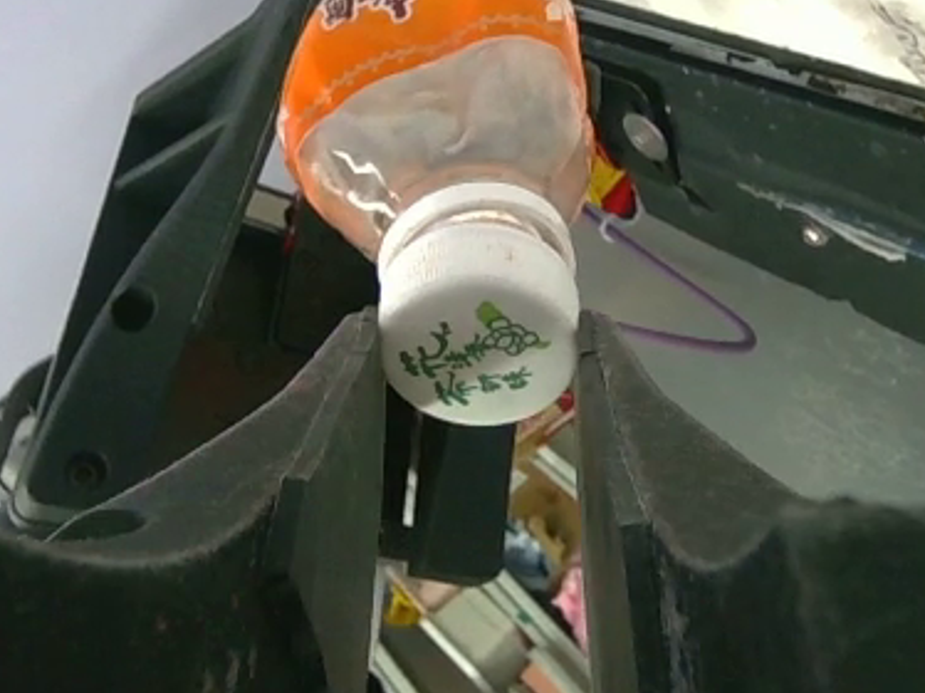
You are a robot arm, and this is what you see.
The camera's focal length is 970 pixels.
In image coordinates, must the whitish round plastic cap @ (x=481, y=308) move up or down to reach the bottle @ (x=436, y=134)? up
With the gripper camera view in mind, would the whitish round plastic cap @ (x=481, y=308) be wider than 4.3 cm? no
